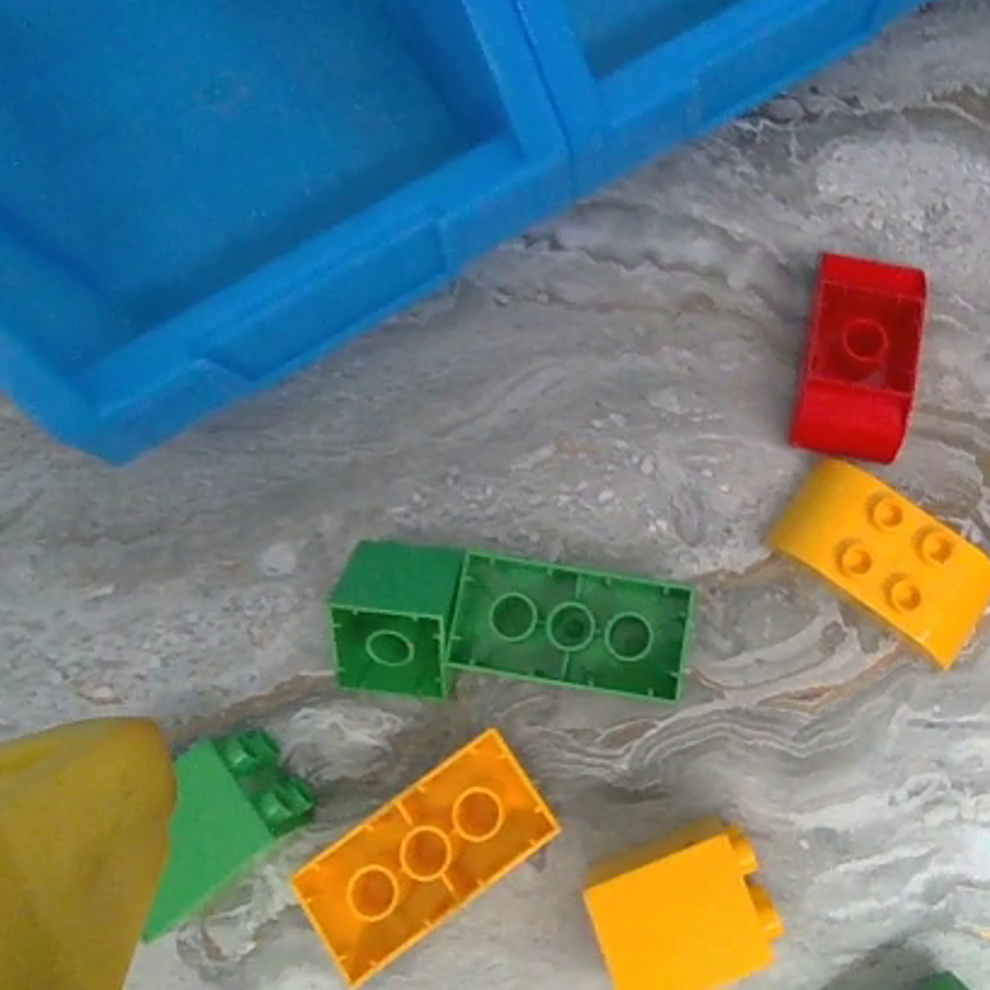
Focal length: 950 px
**Question:** Estimate depth: the green lego at (240, 802).
**Answer:** About 23.5 centimeters from the camera.

**Question:** Estimate depth: the orange block at (473, 819).
**Answer:** About 24.7 centimeters from the camera.

**Question:** Estimate depth: the red lego at (870, 306).
**Answer:** About 28.4 centimeters from the camera.

**Question:** Estimate depth: the yellow lego at (848, 528).
**Answer:** About 26.5 centimeters from the camera.

**Question:** What is the real-world size of the red lego at (870, 306) at its longest?
**Answer:** Around 6.1 centimeters long.

